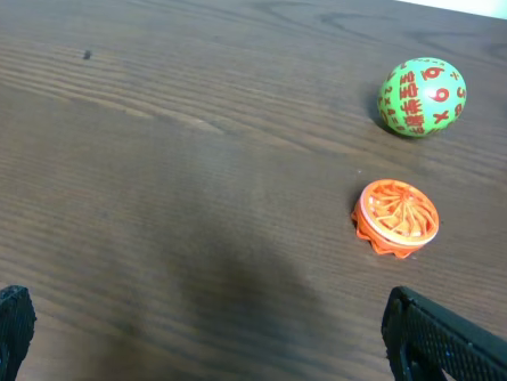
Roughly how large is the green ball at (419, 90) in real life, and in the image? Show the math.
Real size ≈ 6.2 cm
Opposite edges: (405, 62), (439, 131)
Size in pixels = √((439 - 405)² + (131 - 62)²) = 77 px
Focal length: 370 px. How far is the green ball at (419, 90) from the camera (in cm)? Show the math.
Distance from the camera = focal length · real size / size in pixels = 370 · 6.2 / 77 = 29.8 cm
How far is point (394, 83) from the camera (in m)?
0.303
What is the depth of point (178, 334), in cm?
20.6
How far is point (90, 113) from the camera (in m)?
0.317
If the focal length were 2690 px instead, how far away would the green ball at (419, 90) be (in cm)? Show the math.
Distance from the camera = focal length · real size / size in pixels = 2690 · 6.2 / 77 = 216.6 cm
